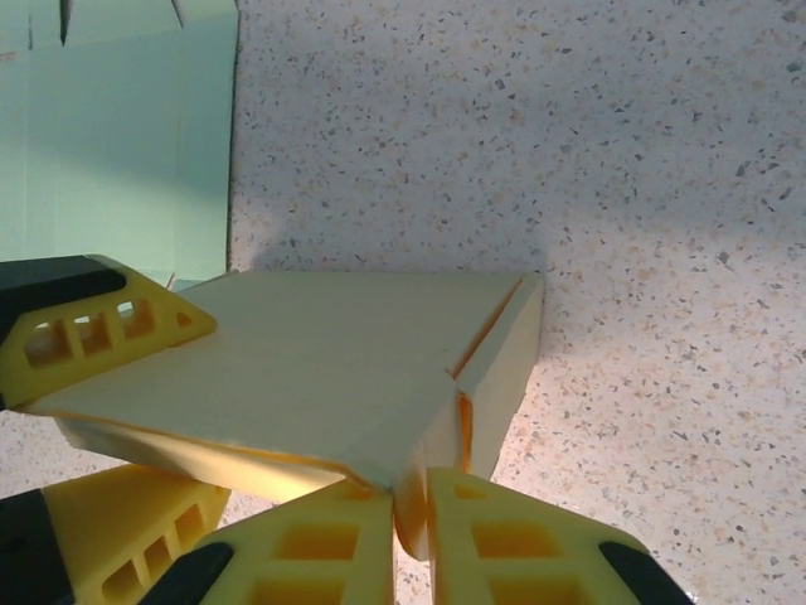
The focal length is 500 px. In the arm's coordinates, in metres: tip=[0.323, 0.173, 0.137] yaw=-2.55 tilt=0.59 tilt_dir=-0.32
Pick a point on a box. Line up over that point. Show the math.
Box: at (341, 366)
Going straight down, the gripper lands at: (412, 490)
Gap right in the picture ≈ -0.025 m
Gap up in the picture ≈ 0.020 m
Picture right, in the arm's axes = (cos(yaw), sin(yaw)) = (cos(-2.55), sin(-2.55)) = (-0.830, -0.558)
Picture up, in the arm's axes = (-sin(yaw), cos(yaw)) = (0.558, -0.830)
Move = gap right × picture right + gap up × picture up = -0.025 × (-0.830, -0.558) + 0.020 × (0.558, -0.830) = (0.032, -0.003) m
Goal = tip + move = (0.323, 0.173) + (0.032, -0.003) = (0.355, 0.170) m
Distance to move = √(0.032² + (-0.003)²) = 0.032 m
Lined up to begin with (within 0.02 m)? 0.032 ≥ 0.02, so no
